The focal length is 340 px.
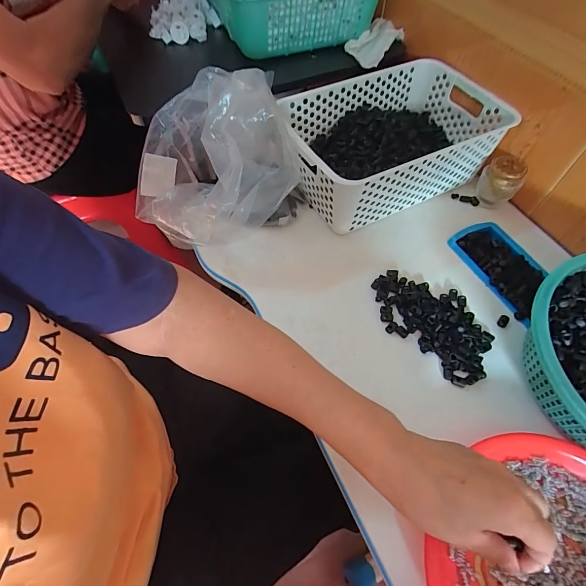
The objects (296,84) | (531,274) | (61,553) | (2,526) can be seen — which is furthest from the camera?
(296,84)

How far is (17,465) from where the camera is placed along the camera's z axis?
0.190m

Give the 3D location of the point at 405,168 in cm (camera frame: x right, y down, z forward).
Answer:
(14.7, -16.2, 44.3)

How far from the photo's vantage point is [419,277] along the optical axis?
469 millimetres

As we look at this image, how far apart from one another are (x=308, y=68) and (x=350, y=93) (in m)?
0.111

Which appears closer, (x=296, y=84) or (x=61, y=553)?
(x=61, y=553)

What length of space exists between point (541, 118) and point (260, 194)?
43.7 centimetres

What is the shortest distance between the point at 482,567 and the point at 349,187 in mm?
402

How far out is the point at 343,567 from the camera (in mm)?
821

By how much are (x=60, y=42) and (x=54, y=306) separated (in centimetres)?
51.5

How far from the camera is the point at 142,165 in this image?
47.9cm

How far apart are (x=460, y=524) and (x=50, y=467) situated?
26.6 cm

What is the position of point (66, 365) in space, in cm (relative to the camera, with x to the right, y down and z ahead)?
(-14.8, 4.7, 22.2)

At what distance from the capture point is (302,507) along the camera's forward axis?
42.3 centimetres

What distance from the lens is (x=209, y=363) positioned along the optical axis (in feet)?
0.947

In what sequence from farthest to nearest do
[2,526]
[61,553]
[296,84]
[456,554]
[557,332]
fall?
[296,84]
[557,332]
[456,554]
[61,553]
[2,526]

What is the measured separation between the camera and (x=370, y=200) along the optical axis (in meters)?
0.461

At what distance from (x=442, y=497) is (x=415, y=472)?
0.022 m

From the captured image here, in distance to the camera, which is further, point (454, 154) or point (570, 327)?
point (454, 154)

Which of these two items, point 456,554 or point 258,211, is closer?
point 456,554

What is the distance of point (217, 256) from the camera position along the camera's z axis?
19.26 inches

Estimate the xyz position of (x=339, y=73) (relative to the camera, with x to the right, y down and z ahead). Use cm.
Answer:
(8.2, -38.4, 59.2)

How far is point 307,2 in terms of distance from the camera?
1.882ft
